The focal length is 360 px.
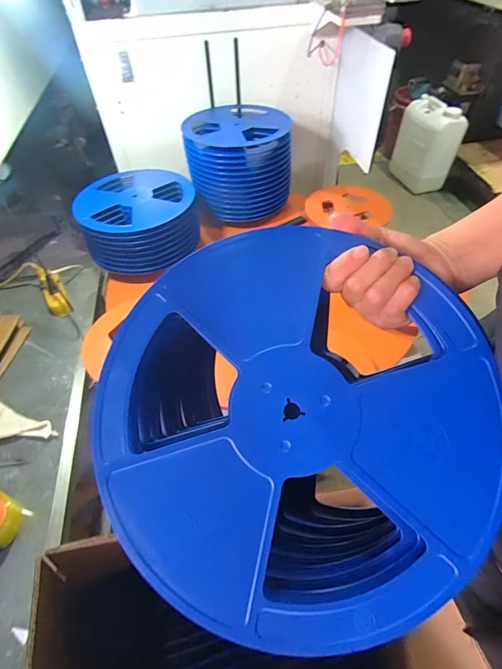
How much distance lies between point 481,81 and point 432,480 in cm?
263.0

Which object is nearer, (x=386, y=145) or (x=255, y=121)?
(x=255, y=121)

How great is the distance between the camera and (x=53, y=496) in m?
0.693

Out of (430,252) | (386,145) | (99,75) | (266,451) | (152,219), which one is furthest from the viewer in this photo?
(386,145)

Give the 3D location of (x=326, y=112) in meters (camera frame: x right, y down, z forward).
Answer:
(0.260, -0.764, 1.233)

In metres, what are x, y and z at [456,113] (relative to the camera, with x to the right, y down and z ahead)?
(1.027, -1.103, 1.792)

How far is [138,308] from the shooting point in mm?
311

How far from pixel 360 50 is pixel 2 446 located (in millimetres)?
1408

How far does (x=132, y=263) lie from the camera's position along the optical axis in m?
0.938

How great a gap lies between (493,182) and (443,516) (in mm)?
2094

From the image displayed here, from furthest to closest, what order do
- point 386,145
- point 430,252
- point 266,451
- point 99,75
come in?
point 386,145
point 99,75
point 430,252
point 266,451

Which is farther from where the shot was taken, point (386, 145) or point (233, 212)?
point (386, 145)

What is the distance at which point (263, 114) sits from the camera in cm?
105.7

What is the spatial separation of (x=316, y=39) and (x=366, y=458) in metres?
1.209

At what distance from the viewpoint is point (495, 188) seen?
5.942 ft

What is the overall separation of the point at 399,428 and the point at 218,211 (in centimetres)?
89.6

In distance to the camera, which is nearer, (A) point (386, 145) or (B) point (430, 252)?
(B) point (430, 252)

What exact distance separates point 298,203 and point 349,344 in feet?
1.815

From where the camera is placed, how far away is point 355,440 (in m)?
0.277

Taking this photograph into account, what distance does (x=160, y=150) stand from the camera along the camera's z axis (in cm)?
132.5

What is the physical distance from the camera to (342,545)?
330 millimetres

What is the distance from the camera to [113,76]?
1.019 metres

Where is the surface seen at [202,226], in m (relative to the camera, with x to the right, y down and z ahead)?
(-0.140, -0.315, 1.049)
